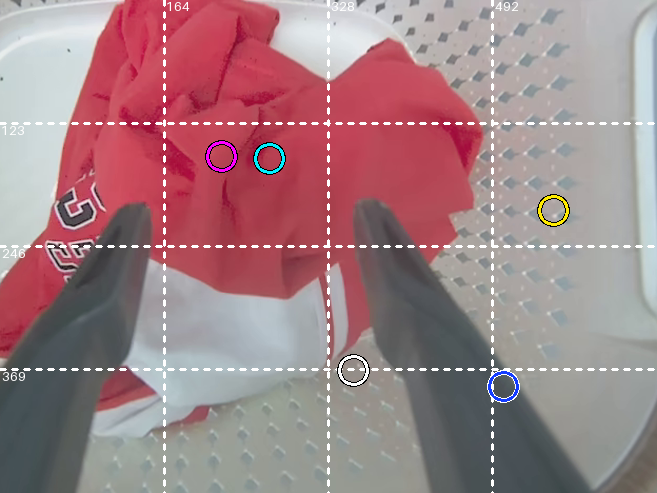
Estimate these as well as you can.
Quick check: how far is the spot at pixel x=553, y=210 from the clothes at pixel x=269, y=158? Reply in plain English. About 4.6 inches, straight-line.
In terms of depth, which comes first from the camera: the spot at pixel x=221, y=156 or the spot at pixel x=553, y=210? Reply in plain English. The spot at pixel x=221, y=156 is nearer the lens.
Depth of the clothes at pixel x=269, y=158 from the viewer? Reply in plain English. It's roughly 7.5 inches from the lens.
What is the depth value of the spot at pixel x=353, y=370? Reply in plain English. Somewhere near 10.6 inches.
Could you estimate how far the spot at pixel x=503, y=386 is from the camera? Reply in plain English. 2.9 inches from the camera.
